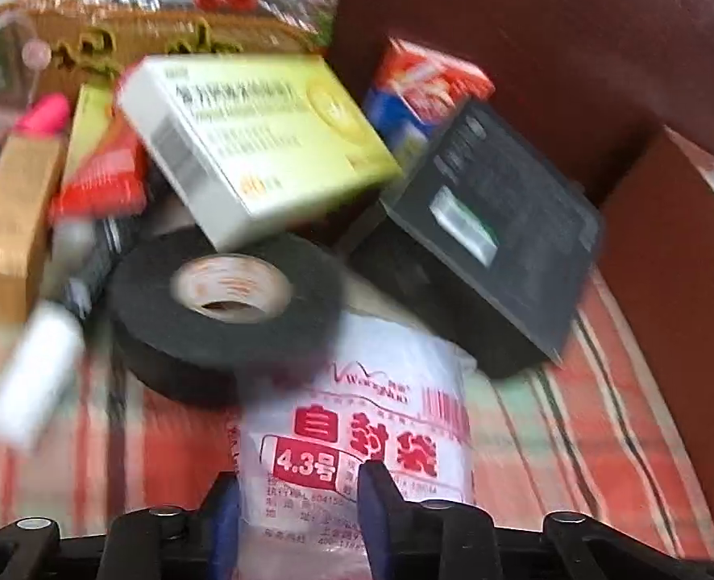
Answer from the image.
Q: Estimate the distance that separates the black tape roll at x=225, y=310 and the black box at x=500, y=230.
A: approximately 131 mm
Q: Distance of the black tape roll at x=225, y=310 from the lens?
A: approximately 175 mm
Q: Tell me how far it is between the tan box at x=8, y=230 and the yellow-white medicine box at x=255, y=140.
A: approximately 89 mm
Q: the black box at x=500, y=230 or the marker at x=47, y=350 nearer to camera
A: the marker
